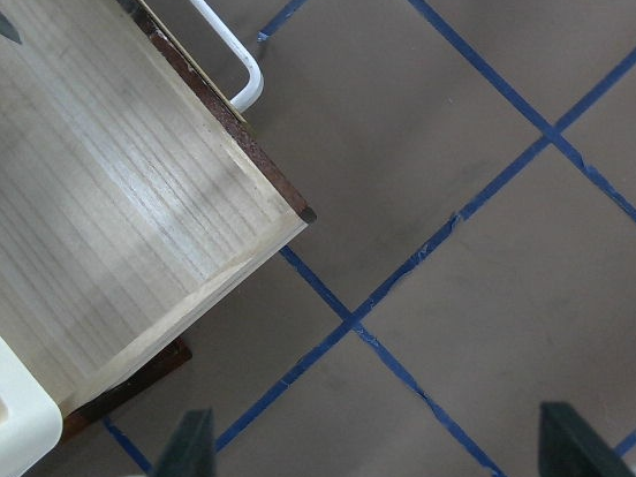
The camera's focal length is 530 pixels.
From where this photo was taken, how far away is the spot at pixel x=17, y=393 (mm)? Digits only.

282

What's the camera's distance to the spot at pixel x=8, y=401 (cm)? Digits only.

27.4

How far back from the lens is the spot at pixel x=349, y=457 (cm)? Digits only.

48.5

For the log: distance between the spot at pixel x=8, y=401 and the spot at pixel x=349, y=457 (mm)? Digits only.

303

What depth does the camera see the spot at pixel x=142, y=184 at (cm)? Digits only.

38.1

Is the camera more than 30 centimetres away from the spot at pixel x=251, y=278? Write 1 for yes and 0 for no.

1

